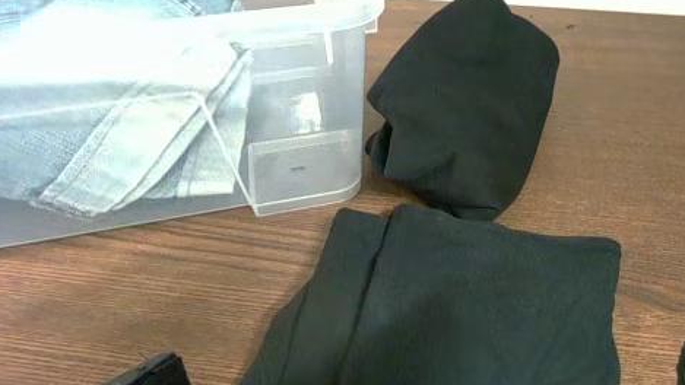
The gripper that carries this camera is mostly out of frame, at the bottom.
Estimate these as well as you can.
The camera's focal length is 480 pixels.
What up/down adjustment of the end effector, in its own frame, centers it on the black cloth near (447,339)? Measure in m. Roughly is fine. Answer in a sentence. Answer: The up/down move of the end effector in its own frame that lines it up with the black cloth near (447,339) is 0.08 meters down.
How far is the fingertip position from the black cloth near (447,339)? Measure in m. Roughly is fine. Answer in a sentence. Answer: The fingertips are 0.14 meters from the black cloth near (447,339).
